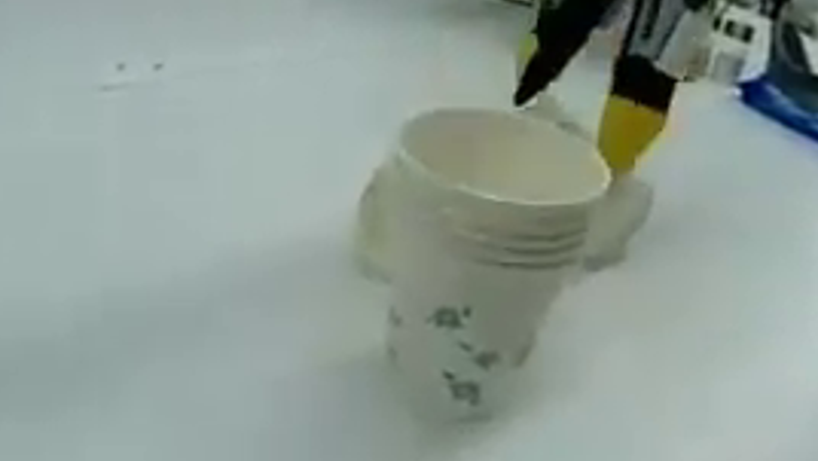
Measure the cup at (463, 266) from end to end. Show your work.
Real size ~ 11.4 cm
Opposite edges: (412, 395), (524, 114)
Apparent size = sqrt((524 - 412)**2 + (395 - 114)**2) = 302 px
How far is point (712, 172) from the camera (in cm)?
52.1
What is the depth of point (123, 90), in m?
0.485
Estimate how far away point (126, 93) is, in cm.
47.7
